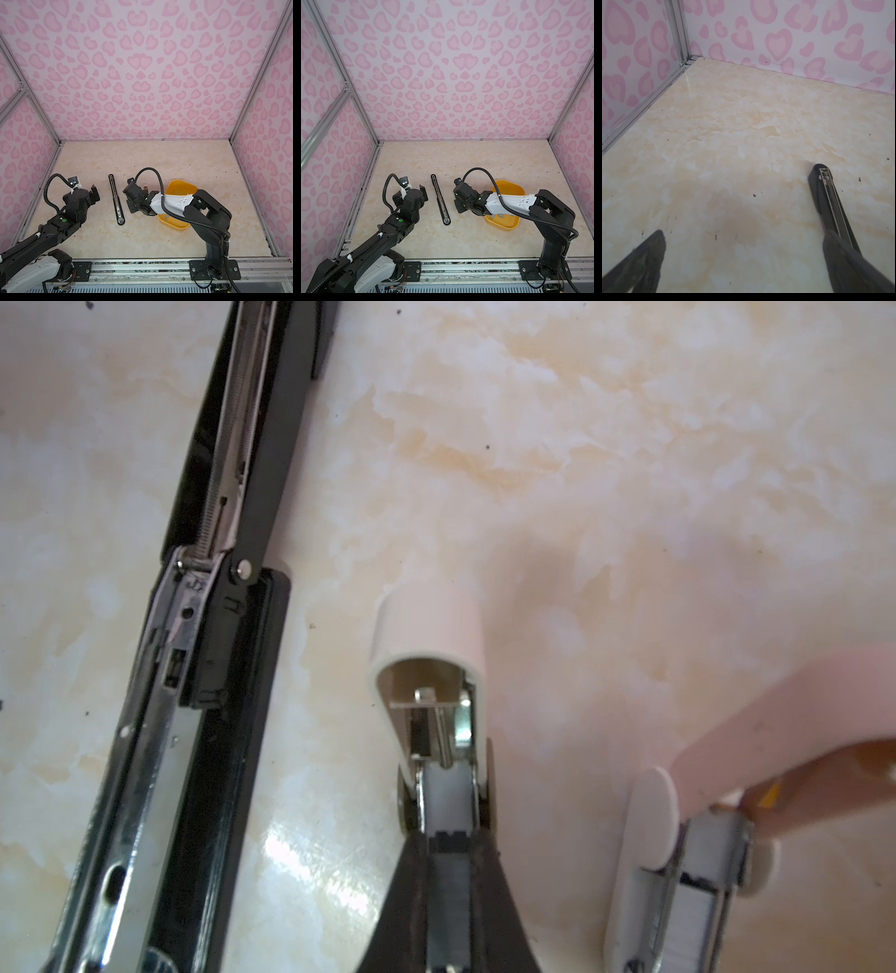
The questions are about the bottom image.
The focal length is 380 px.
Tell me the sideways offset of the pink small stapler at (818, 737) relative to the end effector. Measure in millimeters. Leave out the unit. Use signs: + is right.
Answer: 63
